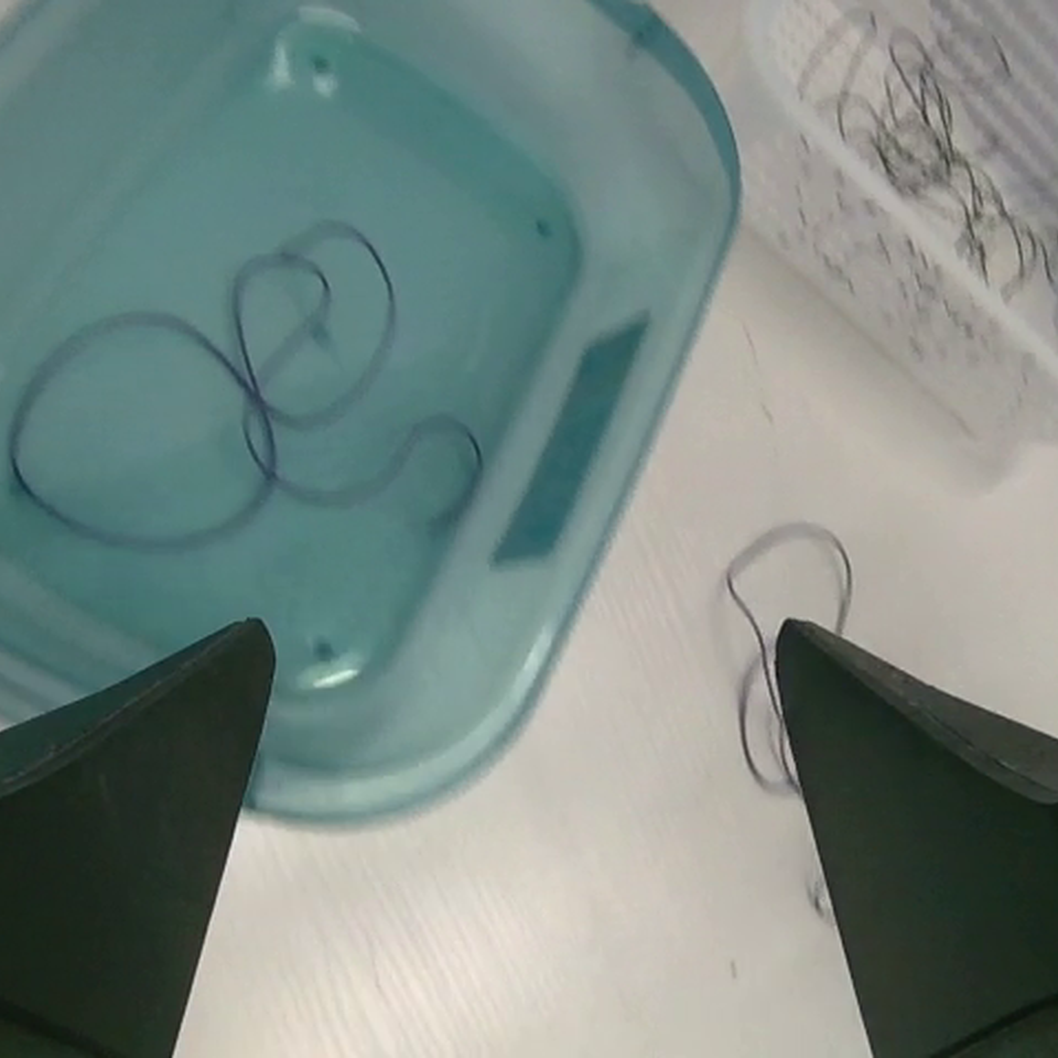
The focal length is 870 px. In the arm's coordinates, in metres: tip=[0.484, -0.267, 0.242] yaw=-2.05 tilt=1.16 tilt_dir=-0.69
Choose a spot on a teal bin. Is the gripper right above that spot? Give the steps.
Teal bin: at (283, 314)
Where the gripper would land: (292, 697)
Offset right in the image ≈ -0.015 m
Offset up in the image ≈ 0.163 m
Image right, in the arm's axes = (cos(yaw), sin(yaw)) = (cos(-2.05), sin(-2.05)) = (-0.461, -0.887)
Image up, in the arm's axes = (-sin(yaw), cos(yaw)) = (0.887, -0.461)
Move = offset right * image right + offset up * image up = -0.015 * (-0.461, -0.887) + 0.163 * (0.887, -0.461) = (0.151, -0.062) m
New position = tip + move = (0.484, -0.267) + (0.151, -0.062) = (0.635, -0.329) m
Distance to move = sqrt(0.151^2 + (-0.062)^2) = 0.163 m
Lined up (within 0.02 m)? 0.163 >= 0.02, so no
